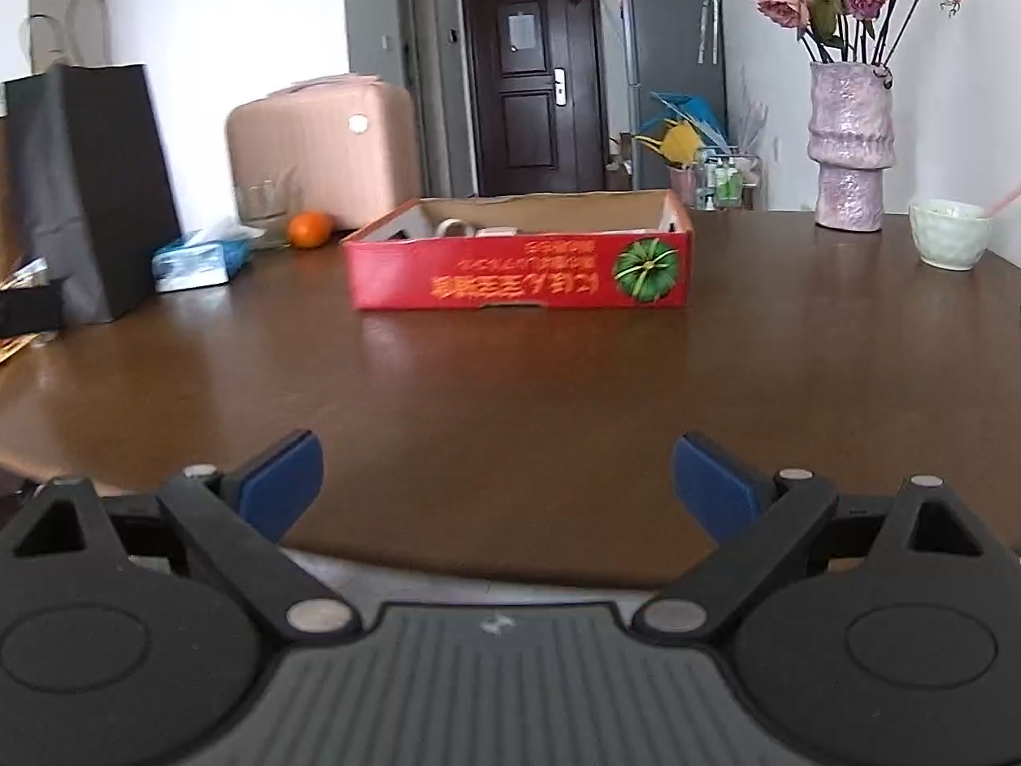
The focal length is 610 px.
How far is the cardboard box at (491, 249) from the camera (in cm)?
55.6
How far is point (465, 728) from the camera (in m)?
0.041
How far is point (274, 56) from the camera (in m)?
2.962
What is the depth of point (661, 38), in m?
3.028
